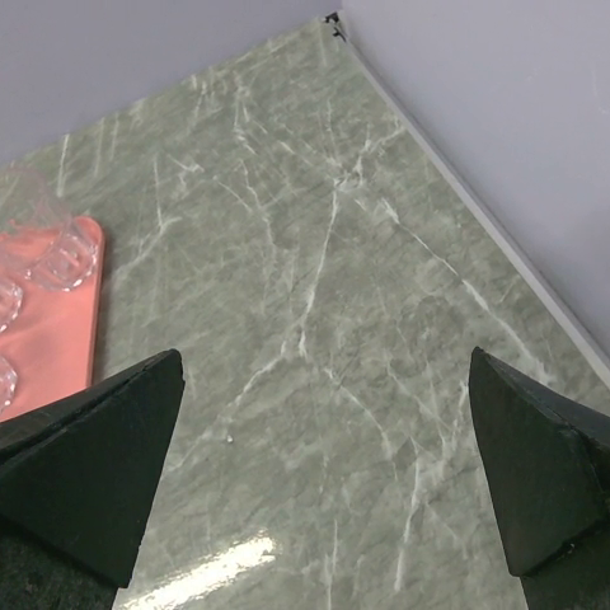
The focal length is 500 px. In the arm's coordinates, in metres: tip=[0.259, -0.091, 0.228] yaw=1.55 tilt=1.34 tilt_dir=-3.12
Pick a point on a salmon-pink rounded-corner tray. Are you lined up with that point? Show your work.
Salmon-pink rounded-corner tray: pixel (48, 342)
Where the gripper would land, going straight down: (398, 471)
Offset right in the picture ≈ -0.307 m
Offset up in the picture ≈ 0.117 m
Picture right, in the arm's axes = (cos(yaw), sin(yaw)) = (cos(1.55), sin(1.55)) = (0.021, 1.000)
Picture up, in the arm's axes = (-sin(yaw), cos(yaw)) = (-1.000, 0.021)
Move = offset right × picture right + offset up × picture up = -0.307 × (0.021, 1.000) + 0.117 × (-1.000, 0.021) = (-0.123, -0.305) m
Goal = tip + move = (0.259, -0.091) + (-0.123, -0.305) = (0.136, -0.396) m
Length of the move = √((-0.123)² + (-0.305)²) = 0.329 m
Lined up (within 0.02 m)? 0.329 ≥ 0.02, so no
